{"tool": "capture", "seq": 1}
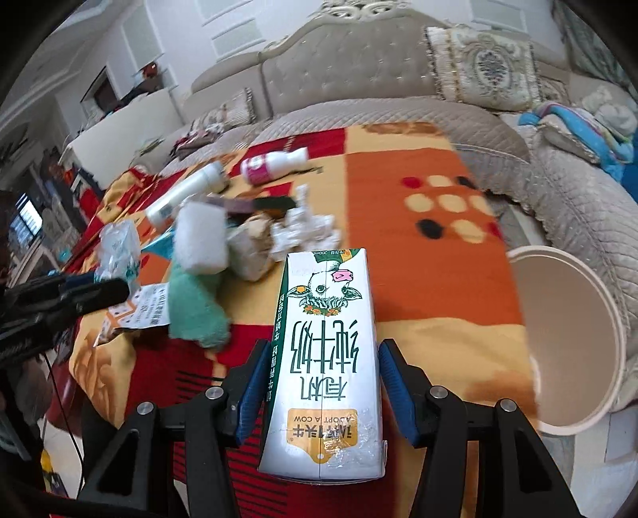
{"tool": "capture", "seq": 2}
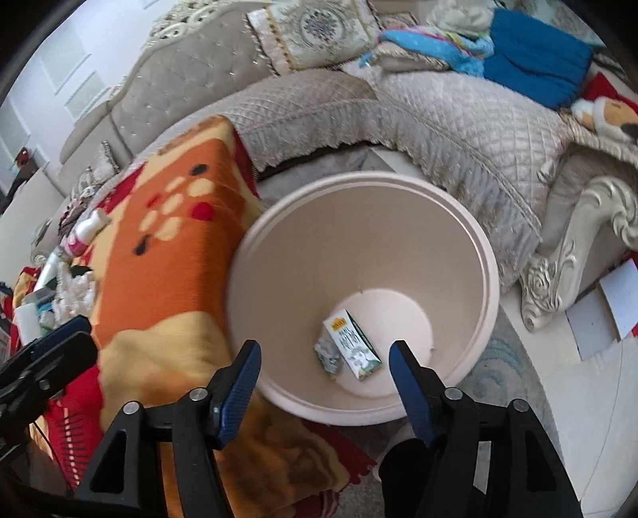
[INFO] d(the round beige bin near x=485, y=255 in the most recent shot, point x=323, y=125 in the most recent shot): 96.3 centimeters
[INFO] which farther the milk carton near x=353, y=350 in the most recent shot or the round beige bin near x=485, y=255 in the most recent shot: The milk carton
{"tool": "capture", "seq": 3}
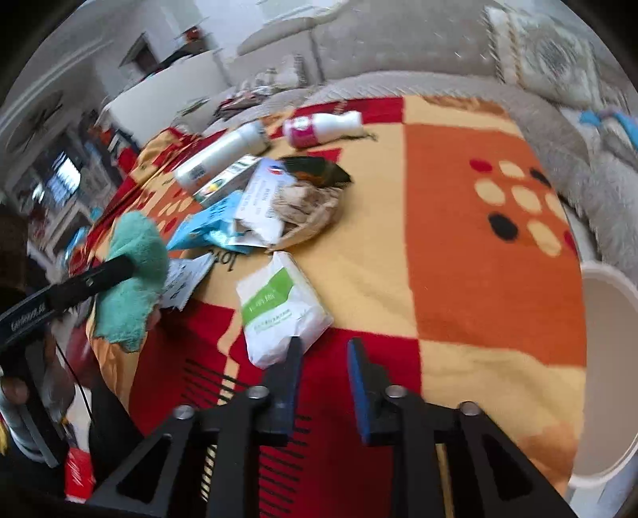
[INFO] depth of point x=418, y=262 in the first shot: 20.7 centimeters
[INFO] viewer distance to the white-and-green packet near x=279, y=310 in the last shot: 15.2 centimeters
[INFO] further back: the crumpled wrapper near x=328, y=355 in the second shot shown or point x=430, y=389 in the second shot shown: The crumpled wrapper near x=328, y=355 in the second shot shown
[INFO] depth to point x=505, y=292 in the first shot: 16.7 centimeters
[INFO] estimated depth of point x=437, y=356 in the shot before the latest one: 34.5 centimeters
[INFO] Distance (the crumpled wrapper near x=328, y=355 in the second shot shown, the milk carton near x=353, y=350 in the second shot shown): 4.3 centimeters
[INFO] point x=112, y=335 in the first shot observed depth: 18.6 centimeters
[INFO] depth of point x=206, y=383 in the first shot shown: 18.2 centimeters
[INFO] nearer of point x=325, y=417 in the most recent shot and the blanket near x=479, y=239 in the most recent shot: Point x=325, y=417 in the most recent shot
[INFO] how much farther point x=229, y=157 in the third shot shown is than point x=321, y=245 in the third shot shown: 13.3 centimeters
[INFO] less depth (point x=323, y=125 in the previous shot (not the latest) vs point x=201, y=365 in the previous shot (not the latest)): Point x=201, y=365 in the previous shot (not the latest)
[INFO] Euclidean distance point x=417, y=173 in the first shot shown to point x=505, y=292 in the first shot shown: 21.0 centimeters
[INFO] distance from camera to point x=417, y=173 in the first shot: 30.1 centimeters
